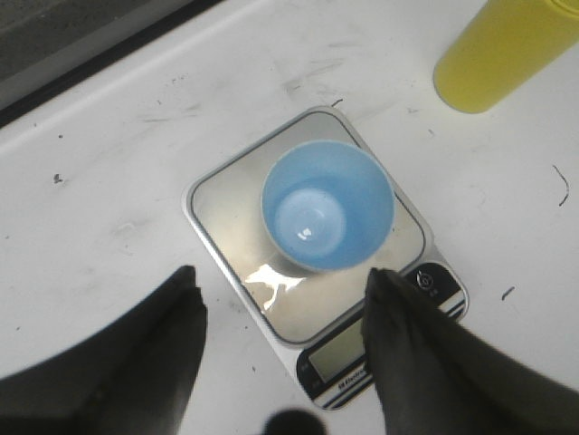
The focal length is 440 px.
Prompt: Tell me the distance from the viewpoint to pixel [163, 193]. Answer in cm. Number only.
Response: 35.9

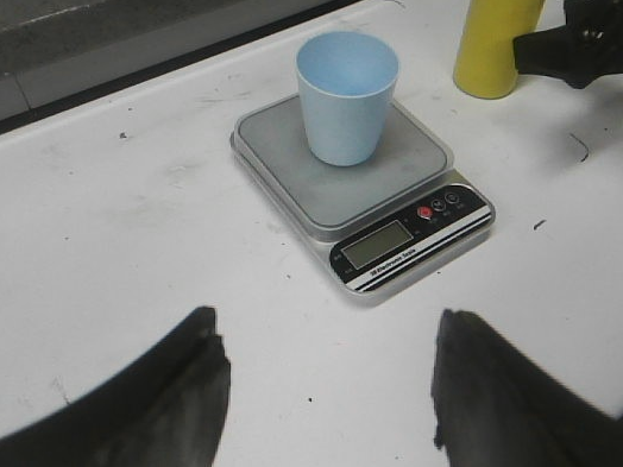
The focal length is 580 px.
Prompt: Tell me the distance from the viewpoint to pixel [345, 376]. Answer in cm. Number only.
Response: 39.9

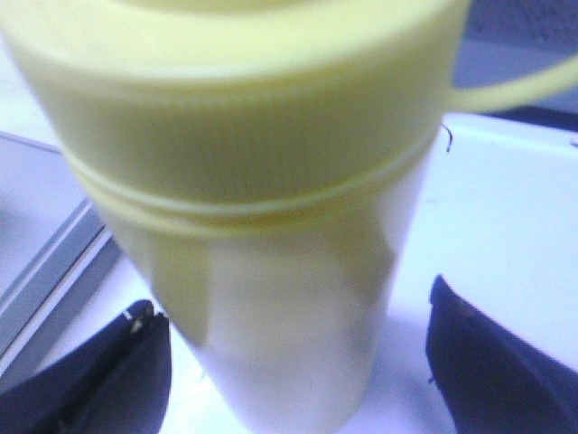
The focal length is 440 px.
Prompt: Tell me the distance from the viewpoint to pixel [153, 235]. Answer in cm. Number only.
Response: 8.7

